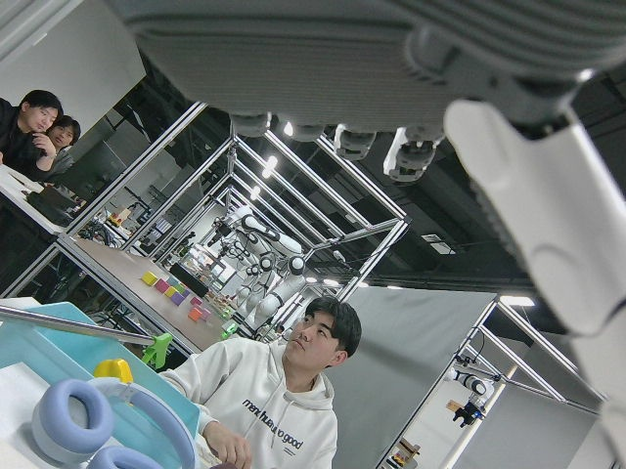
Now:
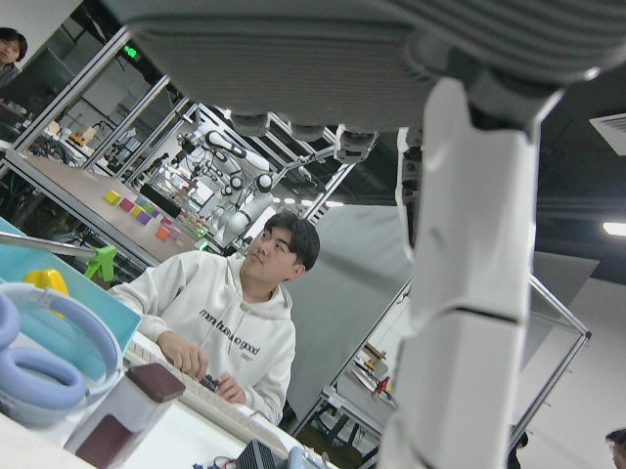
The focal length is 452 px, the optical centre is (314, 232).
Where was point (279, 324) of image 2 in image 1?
[321, 416]
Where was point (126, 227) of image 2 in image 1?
[162, 308]
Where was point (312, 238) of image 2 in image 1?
[354, 323]
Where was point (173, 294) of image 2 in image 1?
[217, 382]
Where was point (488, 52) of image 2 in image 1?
on the gripper
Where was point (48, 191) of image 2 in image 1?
[94, 274]
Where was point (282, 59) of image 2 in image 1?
on the gripper
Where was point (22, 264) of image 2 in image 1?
[91, 353]
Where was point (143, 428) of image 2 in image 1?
out of view
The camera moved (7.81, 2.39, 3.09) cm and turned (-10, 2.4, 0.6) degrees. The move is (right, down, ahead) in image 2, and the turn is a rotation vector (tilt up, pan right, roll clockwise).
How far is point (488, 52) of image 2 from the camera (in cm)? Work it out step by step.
Match in image 1: it moves with the camera, so can't triangulate
Depth by eye ≈ 6.9 cm
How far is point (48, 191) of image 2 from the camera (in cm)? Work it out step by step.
Match in image 1: (94, 274)
Lens distortion: small
Without the rotation = (94, 274) rotated by (10, -2.4, -0.6) degrees = (70, 197)
Shift in x = 70 - 48 = 22 px
Pixels from centre = 70 - 314 = -244 px
Depth = (focal length · move right - pixels from centre · move ahead) / shift = (452 · 7.81 - (-244) · 3.09) / 22 = (3530.12 - (-753.96)) / 22 = 4284.08 / 22 = 194.7 cm
